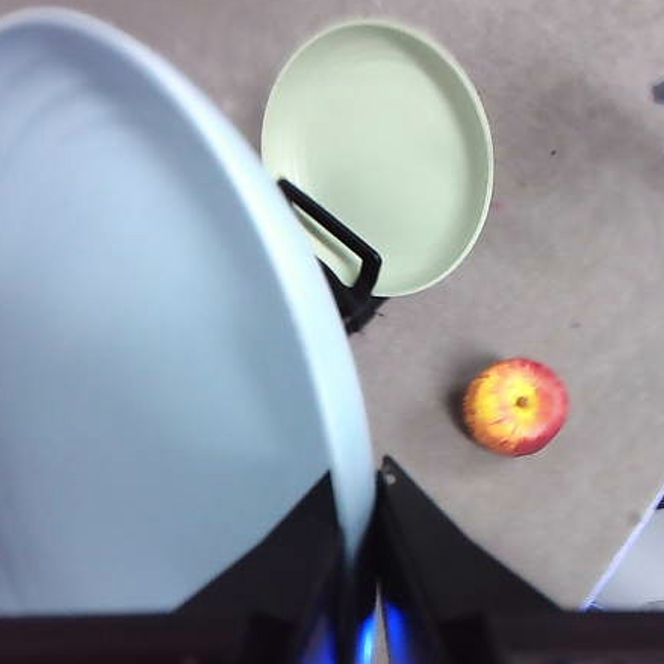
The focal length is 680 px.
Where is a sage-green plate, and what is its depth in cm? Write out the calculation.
Location: (375, 124)
Endpoints: (304, 46), (472, 244)
Size in pixels = sqrt((472 - 304)^2 + (244 - 46)^2) = 260 px
Actual size ≈ 18.9 cm
Distance = focal length * actual size / size in pixels = 680 * 18.9 / 260 = 49.4 cm
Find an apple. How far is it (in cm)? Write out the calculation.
Location: (516, 401)
Endpoints: (471, 384), (559, 428)
Size in pixels = sqrt((559 - 471)^2 + (428 - 384)^2) = 98 px
Actual size ≈ 6.9 cm
Distance = focal length * actual size / size in pixels = 680 * 6.9 / 98 = 47.9 cm
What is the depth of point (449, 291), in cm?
58.3
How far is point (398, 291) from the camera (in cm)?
52.6
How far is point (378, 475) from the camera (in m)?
0.121
